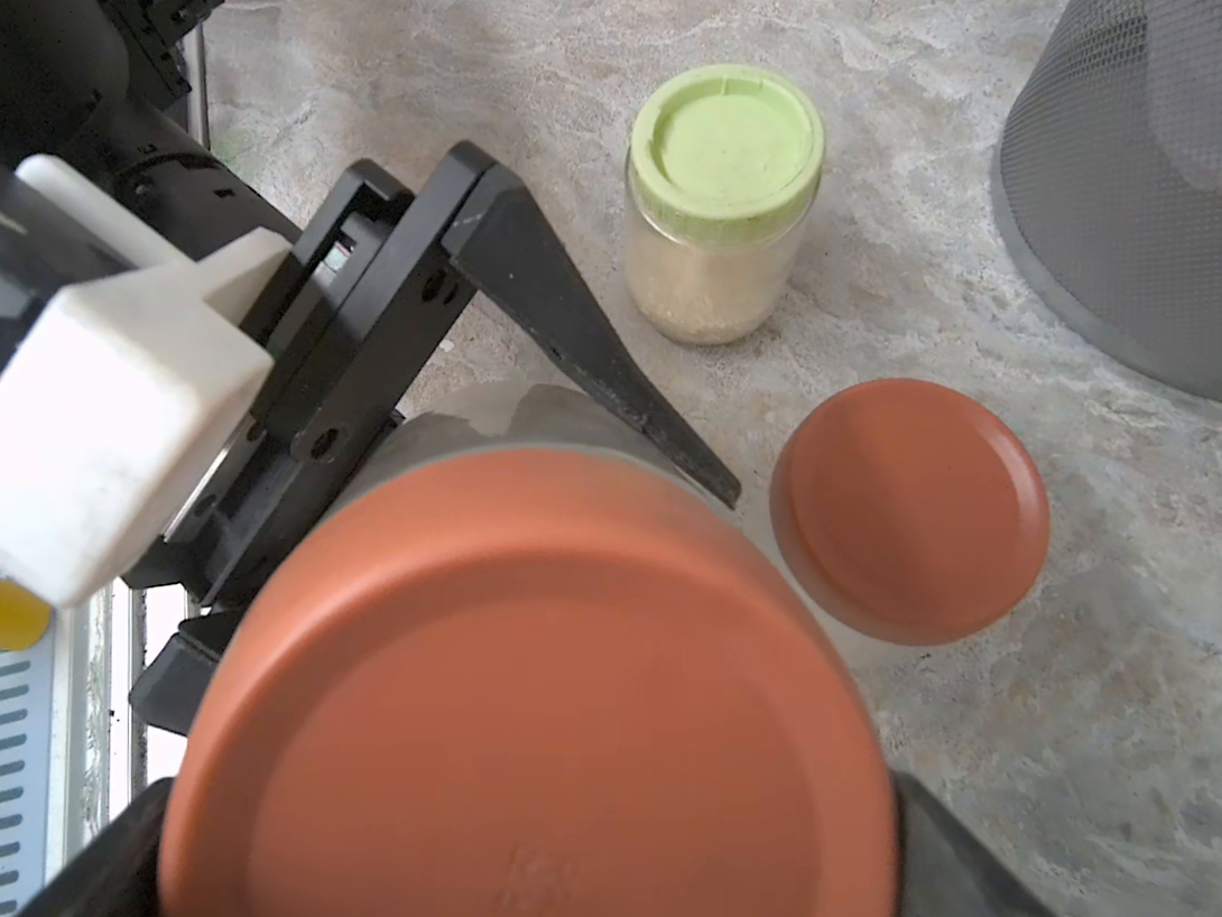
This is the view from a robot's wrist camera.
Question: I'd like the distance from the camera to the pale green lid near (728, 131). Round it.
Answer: 13 inches.

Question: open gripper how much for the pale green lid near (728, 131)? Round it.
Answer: 3 inches.

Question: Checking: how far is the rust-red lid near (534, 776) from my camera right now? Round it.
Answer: 3 inches.

